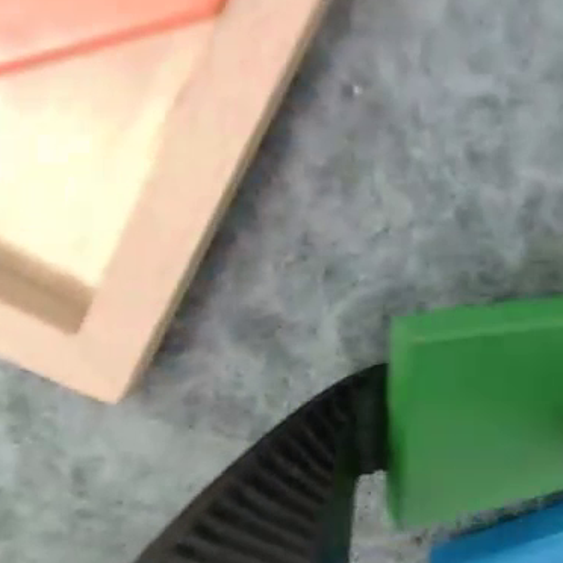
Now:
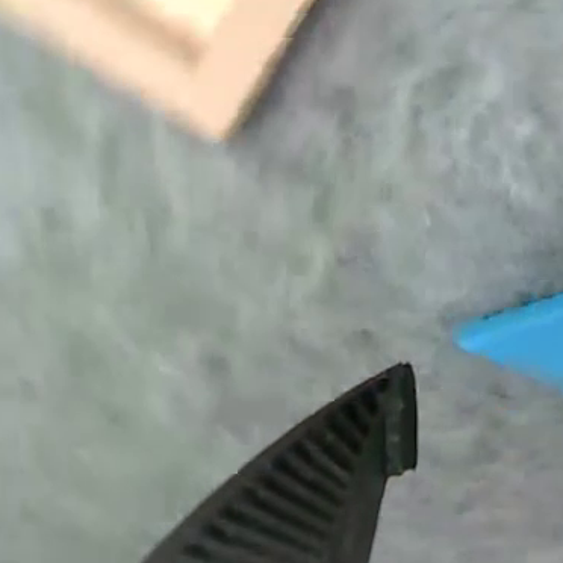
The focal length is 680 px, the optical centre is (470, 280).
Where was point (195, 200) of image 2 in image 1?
[120, 441]
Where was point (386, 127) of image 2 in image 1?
[319, 355]
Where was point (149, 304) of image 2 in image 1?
[90, 542]
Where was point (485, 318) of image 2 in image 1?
[458, 540]
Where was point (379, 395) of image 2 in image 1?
on the gripper
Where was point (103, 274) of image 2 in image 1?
[38, 516]
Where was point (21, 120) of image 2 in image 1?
out of view
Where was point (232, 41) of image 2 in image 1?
[120, 302]
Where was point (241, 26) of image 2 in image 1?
[128, 286]
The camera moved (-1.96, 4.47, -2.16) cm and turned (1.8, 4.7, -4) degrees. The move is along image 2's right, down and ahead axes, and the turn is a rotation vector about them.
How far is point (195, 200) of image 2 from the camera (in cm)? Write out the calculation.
Match in image 1: (120, 441)
Lens distortion: small
Corrected for the turn = (120, 441) rotated by (-1.8, -4.7, 4) degrees = (31, 444)
Disparity in y = 444 − 200 = 244 px
Pixels from centre = 444 − 280 = 164 px
Depth = (focal length × move down − pixels from centre × move ahead) ÷ disparity = (680 × 4.47 − 164 × (-2.16)) ÷ 244 = (3039.6 − (-354.24)) ÷ 244 = 3393.84 ÷ 244 = 13.9 cm
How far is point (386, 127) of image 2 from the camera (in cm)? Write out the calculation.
Match in image 1: (319, 355)
Lens distortion: small
Corrected for the turn = (319, 355) rotated by (-1.8, -4.7, 4) degrees = (253, 366)
Disparity in y = 366 − 127 = 239 px
Pixels from centre = 366 − 280 = 86 px
Depth = (focal length × move down − pixels from centre × move ahead) ÷ disparity = (680 × 4.47 − 86 × (-2.16)) ÷ 239 = (3039.6 − (-185.76)) ÷ 239 = 3225.36 ÷ 239 = 13.5 cm
